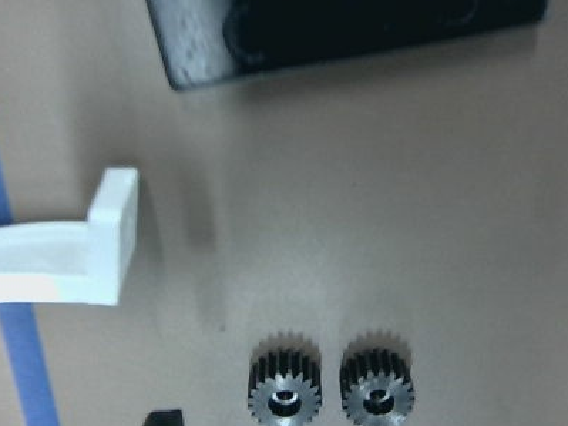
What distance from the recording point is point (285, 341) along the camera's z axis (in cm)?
19.6

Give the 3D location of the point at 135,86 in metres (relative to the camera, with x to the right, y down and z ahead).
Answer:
(-0.036, -0.031, 0.164)

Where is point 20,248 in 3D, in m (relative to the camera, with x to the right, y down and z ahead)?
(-0.065, 0.009, 0.170)

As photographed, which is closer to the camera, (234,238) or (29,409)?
(234,238)

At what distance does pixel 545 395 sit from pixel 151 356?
12.2 cm

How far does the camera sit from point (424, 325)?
19.4 cm

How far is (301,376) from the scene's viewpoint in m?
0.188

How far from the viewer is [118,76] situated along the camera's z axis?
0.163 metres

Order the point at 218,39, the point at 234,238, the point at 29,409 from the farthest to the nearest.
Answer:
the point at 29,409 → the point at 234,238 → the point at 218,39

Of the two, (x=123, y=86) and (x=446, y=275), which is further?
(x=446, y=275)

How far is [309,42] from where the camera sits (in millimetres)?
149

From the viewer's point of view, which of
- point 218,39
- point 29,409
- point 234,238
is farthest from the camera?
point 29,409

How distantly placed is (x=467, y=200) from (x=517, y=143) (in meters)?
0.020

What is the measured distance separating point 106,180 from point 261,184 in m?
0.039

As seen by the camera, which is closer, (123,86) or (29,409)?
(123,86)

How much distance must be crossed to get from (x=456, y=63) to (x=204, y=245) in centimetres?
8.2

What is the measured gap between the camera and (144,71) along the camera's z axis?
0.163m

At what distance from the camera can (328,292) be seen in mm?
189

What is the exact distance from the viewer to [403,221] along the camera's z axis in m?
0.180

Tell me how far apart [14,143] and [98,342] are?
2.44 inches

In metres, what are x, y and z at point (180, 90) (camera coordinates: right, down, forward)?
(-0.024, -0.029, 0.155)

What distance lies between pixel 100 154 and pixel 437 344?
0.110 metres

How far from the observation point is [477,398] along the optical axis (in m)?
0.205
